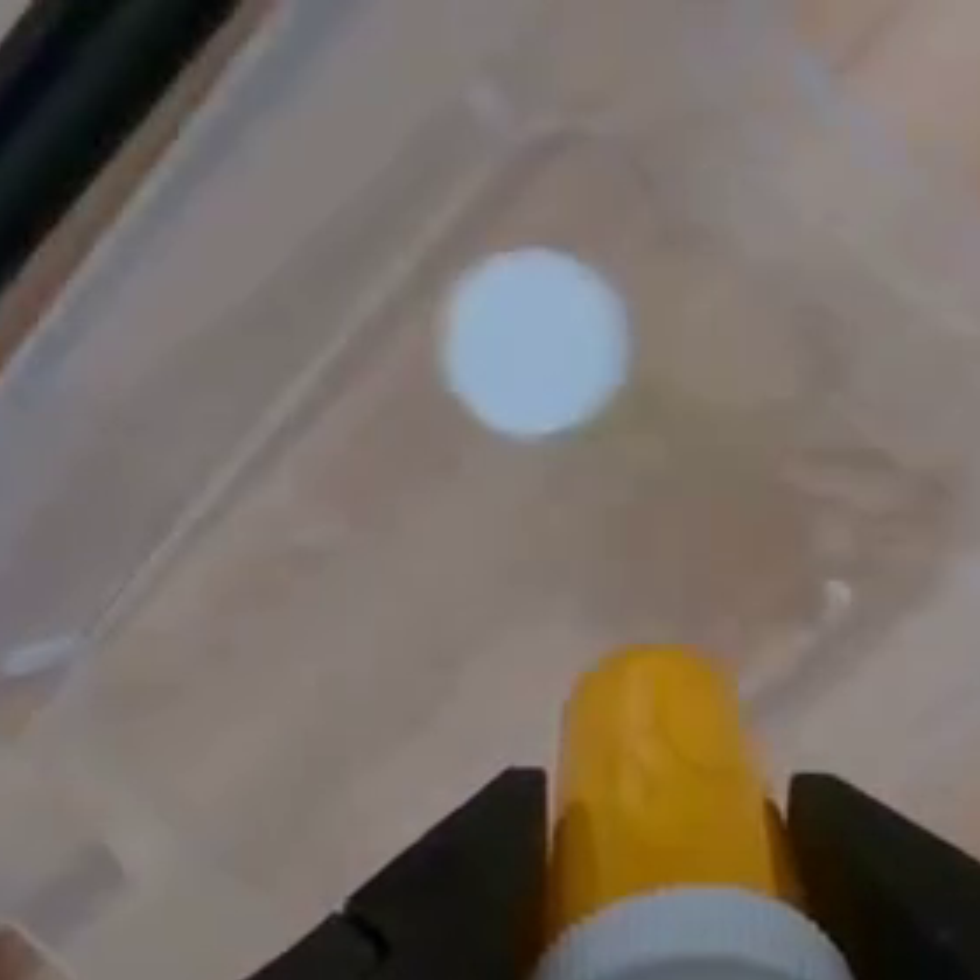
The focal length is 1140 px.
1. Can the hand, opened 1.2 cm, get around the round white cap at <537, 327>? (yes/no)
no
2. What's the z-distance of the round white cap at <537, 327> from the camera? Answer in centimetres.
about 16.2 cm
